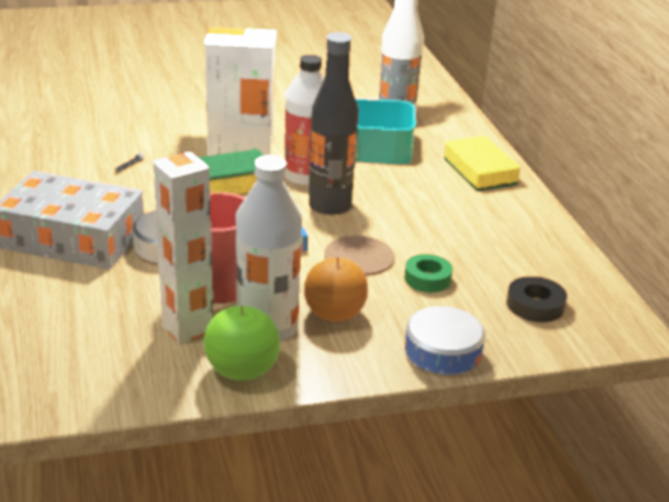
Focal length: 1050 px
How far into the scene is the bin @ (x=385, y=141), counting from the camera (metres)? Answer in JSON.
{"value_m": 1.49}
Give the depth of the box @ (x=239, y=89) relative to the camera. Give it in metres. Answer in JSON.
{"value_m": 1.45}
Tell me how far into the scene pixel (x=441, y=73) sits, measured from the camera. Give it in metres. Answer in JSON.
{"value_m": 1.80}
